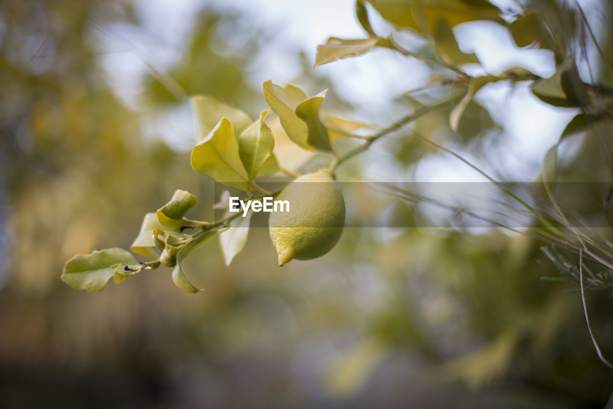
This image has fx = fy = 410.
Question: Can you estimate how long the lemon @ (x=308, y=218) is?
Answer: approximately 7.7 centimeters

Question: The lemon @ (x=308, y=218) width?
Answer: approximately 5.5 centimeters

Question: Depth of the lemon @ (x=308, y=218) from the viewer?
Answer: approximately 30.8 centimeters

